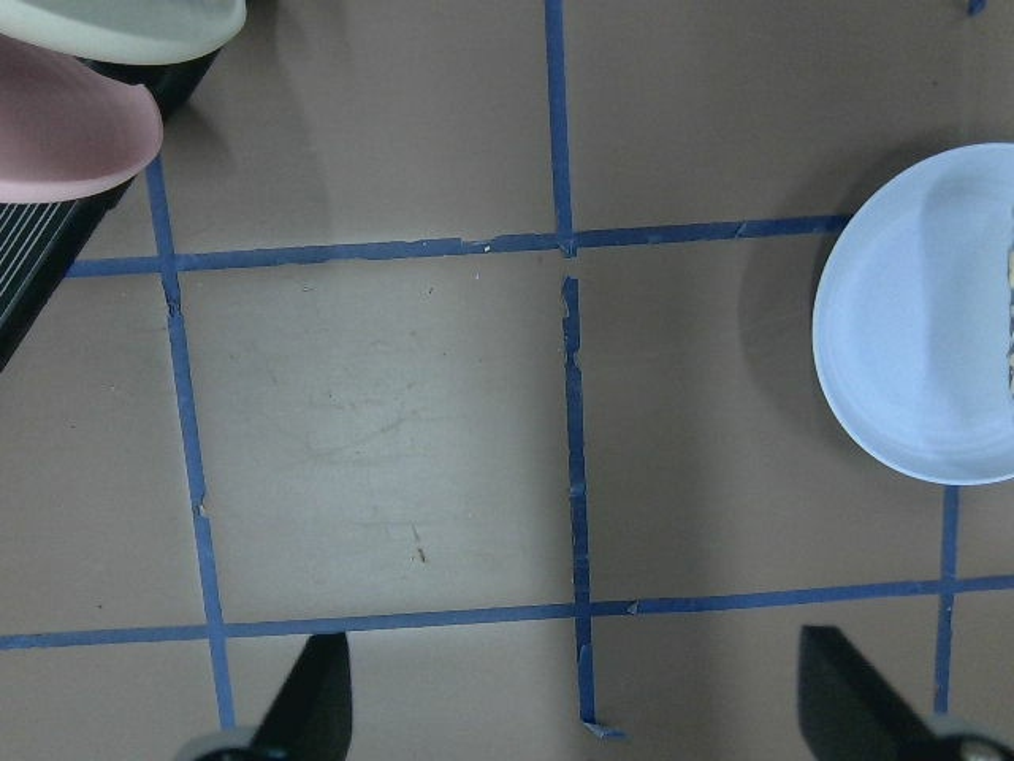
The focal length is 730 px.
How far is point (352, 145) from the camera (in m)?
0.43
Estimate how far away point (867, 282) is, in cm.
44.5
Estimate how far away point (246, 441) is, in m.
0.46
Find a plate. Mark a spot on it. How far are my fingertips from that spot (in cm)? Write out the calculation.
Where the fingertips would meet: pixel (568, 647), depth ~ 16.0 cm
Plate: pixel (913, 294), depth ~ 44.9 cm
Ahead = object depth - fingertip depth = 44.9 - 16.0 = 28.9 cm
Right of the fingertips ~ 23.3 cm
Down from the fingertips ~ -11.2 cm
Straight-line distance = sqrt(ahead**2 + right**2 + down**2) = sqrt(28.9**2 + 23.3**2 + (-11.2)**2) = 38.8 cm
